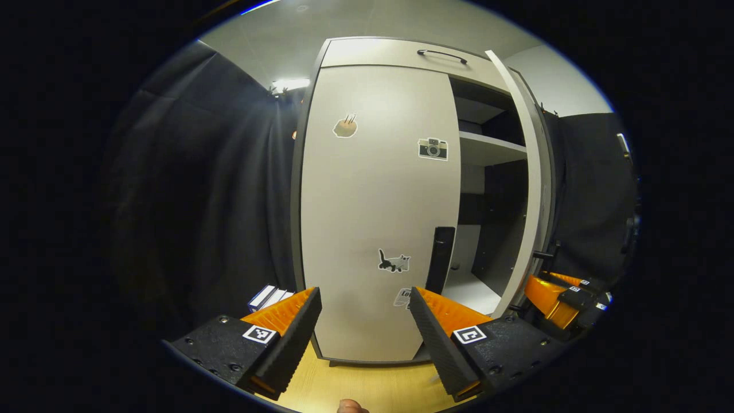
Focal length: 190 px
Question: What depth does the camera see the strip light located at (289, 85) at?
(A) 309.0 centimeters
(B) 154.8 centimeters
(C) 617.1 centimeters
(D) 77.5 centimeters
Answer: (D)

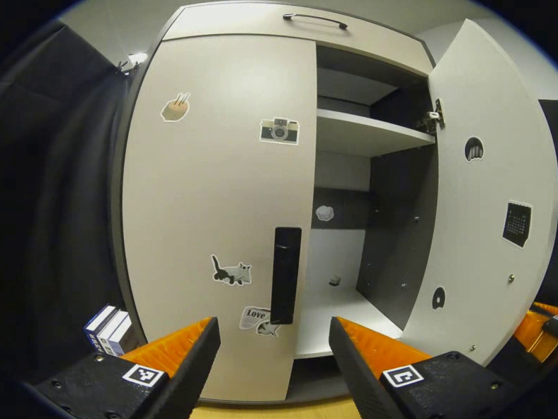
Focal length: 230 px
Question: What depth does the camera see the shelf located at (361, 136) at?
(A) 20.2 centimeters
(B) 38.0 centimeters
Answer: (B)

